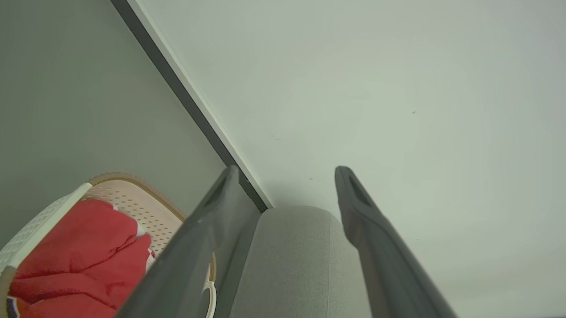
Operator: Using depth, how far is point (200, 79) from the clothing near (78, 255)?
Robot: about 0.458 m
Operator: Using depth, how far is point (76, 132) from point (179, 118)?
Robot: about 0.285 m
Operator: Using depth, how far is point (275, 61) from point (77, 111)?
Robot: about 0.426 m
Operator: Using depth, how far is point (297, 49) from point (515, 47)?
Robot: about 0.475 m
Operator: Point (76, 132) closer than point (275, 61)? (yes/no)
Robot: yes
